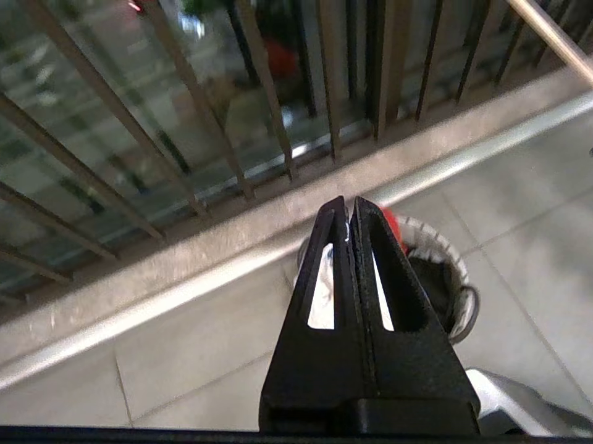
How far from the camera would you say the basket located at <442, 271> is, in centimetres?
99.6 cm
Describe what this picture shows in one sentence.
A black gripper points toward a light-coloured basket holding several items on a grey tiled floor, beside a low ledge topped with a railing.
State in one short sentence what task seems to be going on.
The gripper seems to be reaching toward a basket of items on the floor, perhaps to pick something up or put something in.
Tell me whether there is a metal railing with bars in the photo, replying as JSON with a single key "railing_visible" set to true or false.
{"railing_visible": true}
